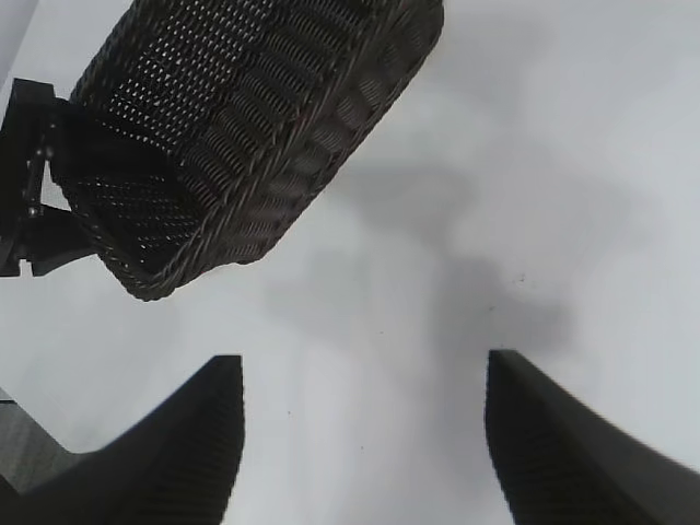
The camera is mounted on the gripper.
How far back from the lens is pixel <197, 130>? 425 mm.
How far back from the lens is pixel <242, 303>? 392 mm.
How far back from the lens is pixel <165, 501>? 75 mm.
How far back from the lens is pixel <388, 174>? 354 mm.
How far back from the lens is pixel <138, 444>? 80 mm.
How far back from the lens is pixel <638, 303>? 275 mm.
